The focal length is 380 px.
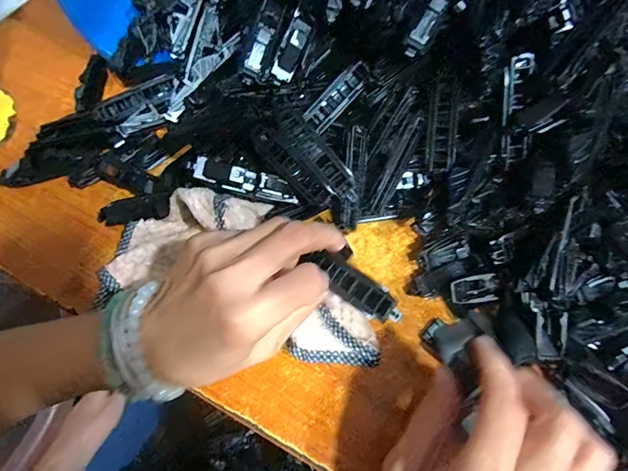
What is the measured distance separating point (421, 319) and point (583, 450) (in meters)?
0.121

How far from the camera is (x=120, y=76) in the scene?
0.372 metres

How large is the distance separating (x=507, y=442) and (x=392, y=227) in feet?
0.573

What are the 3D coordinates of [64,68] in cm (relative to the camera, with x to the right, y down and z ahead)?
(-25.4, -17.0, 38.9)

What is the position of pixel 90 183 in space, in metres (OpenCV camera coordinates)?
(-0.192, -0.044, 0.329)

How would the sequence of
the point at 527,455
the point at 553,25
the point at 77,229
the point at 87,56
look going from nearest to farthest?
the point at 527,455 < the point at 553,25 < the point at 77,229 < the point at 87,56

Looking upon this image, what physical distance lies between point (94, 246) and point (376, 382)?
0.793 ft

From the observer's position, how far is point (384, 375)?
0.254m

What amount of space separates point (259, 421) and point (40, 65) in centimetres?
41.3

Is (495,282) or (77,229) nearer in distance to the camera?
(495,282)

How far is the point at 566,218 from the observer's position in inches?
9.63

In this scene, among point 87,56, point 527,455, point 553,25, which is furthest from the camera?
point 87,56

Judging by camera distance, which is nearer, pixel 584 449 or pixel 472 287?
pixel 584 449

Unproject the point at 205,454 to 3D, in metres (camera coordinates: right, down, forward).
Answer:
(-0.182, 0.369, 0.643)

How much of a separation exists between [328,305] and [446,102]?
165 mm

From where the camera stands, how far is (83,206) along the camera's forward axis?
322mm

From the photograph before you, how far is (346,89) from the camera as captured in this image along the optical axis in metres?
0.282

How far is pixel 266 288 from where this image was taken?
18.0 centimetres

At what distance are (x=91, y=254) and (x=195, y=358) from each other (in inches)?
6.75

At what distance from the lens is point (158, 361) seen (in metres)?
0.197

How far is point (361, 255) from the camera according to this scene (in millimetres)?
296

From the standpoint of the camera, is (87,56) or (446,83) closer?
(446,83)

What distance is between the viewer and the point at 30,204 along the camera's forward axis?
32.8 cm
